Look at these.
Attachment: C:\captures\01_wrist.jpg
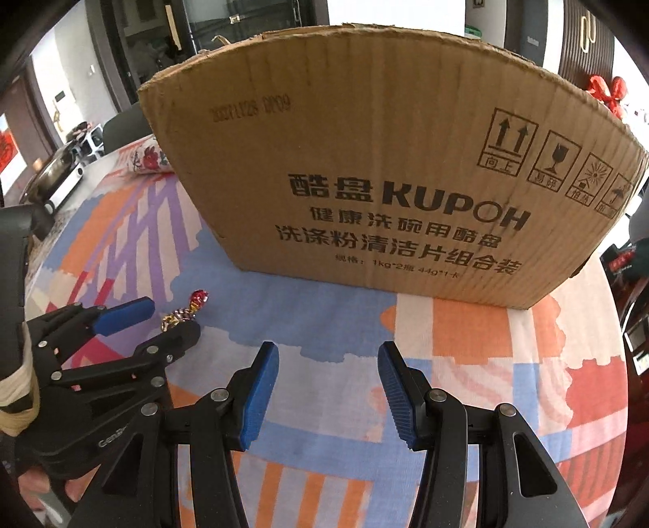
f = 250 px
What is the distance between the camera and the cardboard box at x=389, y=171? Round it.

Roughly 0.08 m.

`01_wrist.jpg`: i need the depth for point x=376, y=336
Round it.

About 0.15 m.

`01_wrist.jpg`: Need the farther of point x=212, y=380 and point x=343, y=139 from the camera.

Point x=212, y=380 is more distant.

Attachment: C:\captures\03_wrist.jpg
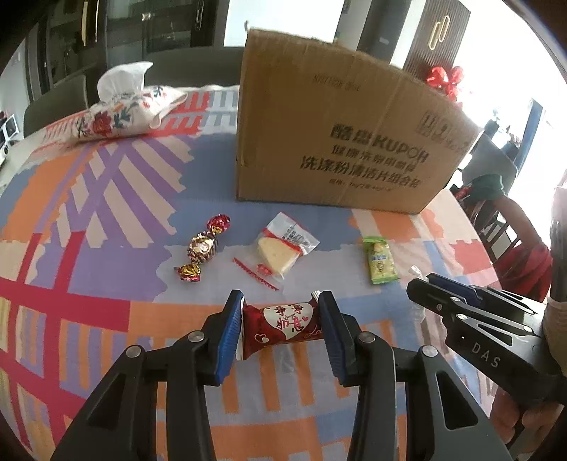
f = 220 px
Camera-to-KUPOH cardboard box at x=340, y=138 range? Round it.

0.15 m from the camera.

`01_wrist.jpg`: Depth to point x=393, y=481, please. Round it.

Close to 0.10 m.

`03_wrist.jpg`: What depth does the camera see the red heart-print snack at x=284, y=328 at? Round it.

Roughly 0.11 m from the viewpoint.

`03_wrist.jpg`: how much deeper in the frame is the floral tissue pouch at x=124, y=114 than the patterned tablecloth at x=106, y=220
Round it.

0.05 m behind.

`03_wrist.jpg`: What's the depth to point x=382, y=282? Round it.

Maybe 0.17 m.

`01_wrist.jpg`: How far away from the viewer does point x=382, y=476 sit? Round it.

Depth: 0.10 m.

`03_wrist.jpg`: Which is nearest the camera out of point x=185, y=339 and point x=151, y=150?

Point x=185, y=339 is nearer.

